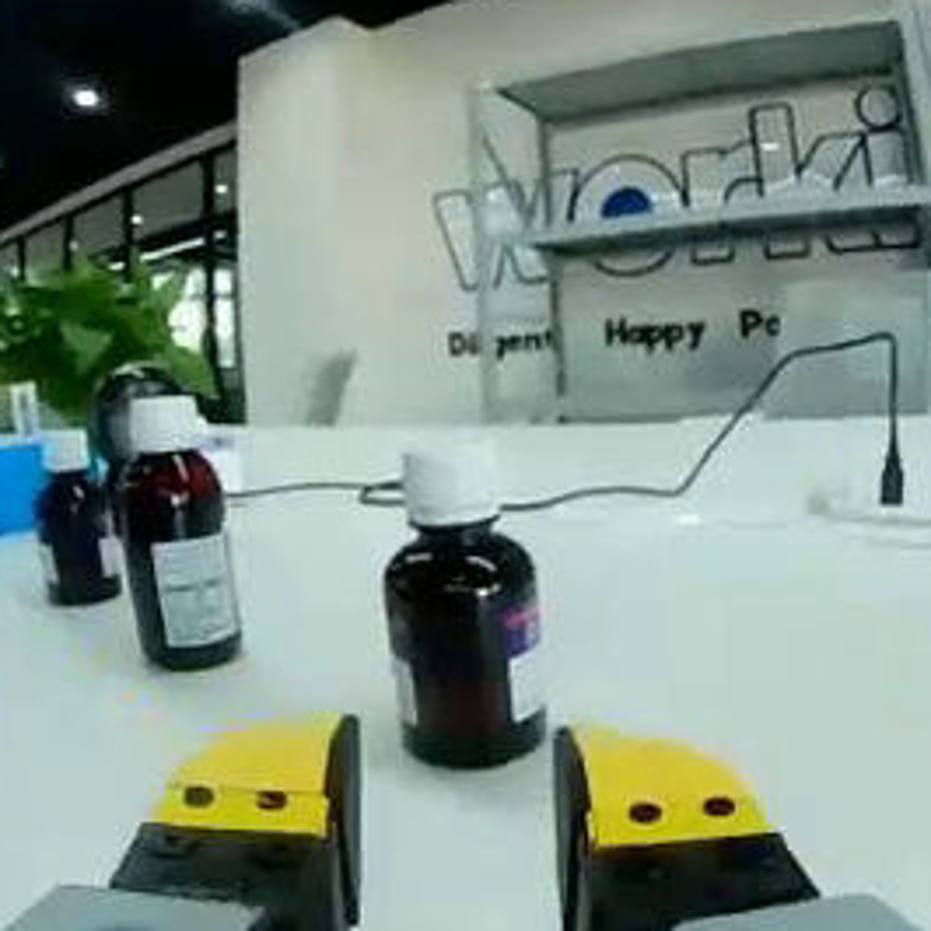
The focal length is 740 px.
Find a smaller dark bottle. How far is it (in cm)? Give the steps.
Pixel: (463, 582)
Edges: (386, 610), (536, 601)
Size in the image = √((536 − 386)² + (610 − 601)²) = 150 px
Actual size ≈ 4.4 cm
Depth = focal length × actual size ÷ size in the image = 740 × 4.4 ÷ 150 = 21.7 cm
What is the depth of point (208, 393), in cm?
103.0
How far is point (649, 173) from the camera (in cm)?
274.9
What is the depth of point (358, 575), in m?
0.426
